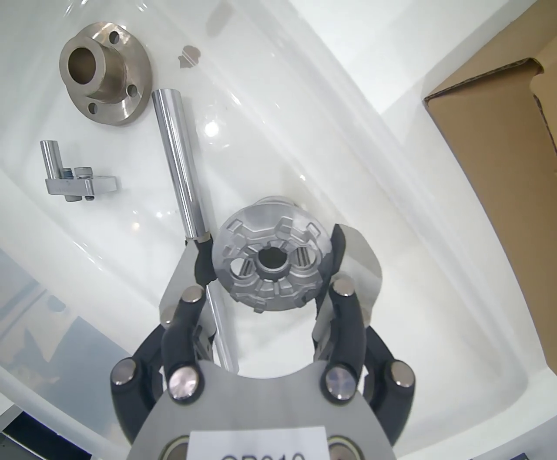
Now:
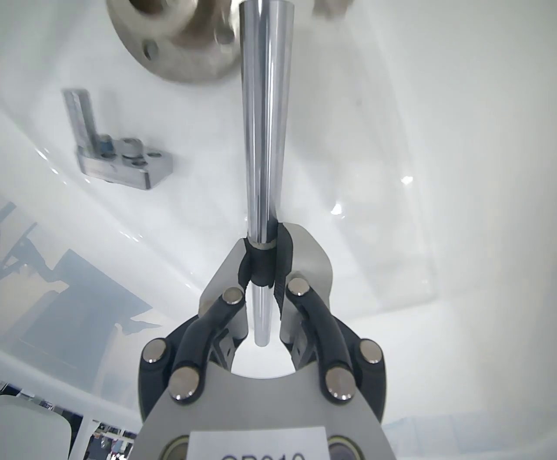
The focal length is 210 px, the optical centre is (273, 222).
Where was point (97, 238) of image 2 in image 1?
[63, 268]
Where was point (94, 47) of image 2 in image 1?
[63, 116]
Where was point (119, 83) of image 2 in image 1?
[78, 135]
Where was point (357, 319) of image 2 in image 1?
hidden
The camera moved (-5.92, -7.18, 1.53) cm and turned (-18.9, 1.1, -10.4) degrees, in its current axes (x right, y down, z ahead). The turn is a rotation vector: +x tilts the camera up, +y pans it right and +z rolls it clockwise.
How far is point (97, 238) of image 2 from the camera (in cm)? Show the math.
Same point in image 1: (63, 268)
Lens distortion: too large to triangulate
Depth ≈ 17.6 cm
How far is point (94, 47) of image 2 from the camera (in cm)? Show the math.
Same point in image 1: (63, 116)
Lens distortion: too large to triangulate
Depth ≈ 9.9 cm
